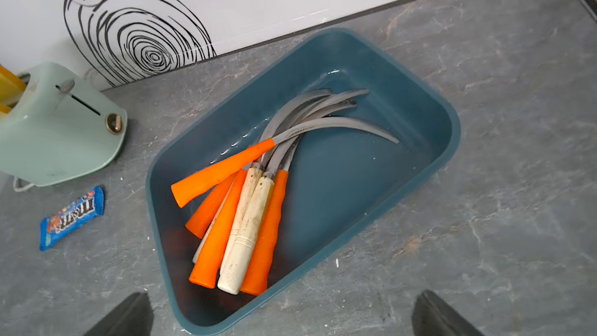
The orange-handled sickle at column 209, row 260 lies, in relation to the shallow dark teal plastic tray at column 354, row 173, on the left side of it in the image.
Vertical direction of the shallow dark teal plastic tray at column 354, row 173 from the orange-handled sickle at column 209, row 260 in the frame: up
